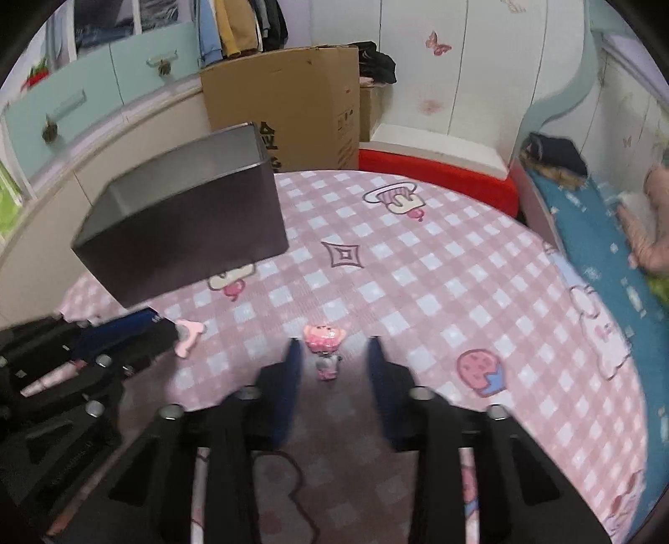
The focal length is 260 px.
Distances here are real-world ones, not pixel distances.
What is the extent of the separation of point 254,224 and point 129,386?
0.13 metres

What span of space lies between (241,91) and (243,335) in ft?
2.53

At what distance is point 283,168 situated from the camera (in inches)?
30.95

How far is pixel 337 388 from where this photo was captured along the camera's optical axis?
11.8cm

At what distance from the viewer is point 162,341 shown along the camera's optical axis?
10.8 centimetres

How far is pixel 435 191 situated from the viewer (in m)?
0.21

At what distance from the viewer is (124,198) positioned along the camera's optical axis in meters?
0.17

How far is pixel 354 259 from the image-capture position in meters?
0.17

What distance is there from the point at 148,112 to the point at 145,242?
716 mm

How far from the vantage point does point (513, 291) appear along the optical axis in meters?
0.15

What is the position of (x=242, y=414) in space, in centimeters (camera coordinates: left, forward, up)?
(2.8, 6.7, -4.0)

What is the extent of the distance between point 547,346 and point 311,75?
2.330 feet

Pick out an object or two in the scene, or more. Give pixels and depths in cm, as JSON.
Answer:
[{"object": "pink charm", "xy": [324, 339], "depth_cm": 12.7}]

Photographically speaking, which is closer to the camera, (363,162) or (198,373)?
(198,373)

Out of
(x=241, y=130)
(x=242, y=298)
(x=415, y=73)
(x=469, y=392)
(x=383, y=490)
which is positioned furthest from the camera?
(x=415, y=73)

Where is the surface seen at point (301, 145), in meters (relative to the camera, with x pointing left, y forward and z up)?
(0.103, 0.702, 0.406)

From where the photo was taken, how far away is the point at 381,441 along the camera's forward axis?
10.1 cm

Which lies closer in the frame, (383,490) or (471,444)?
(471,444)
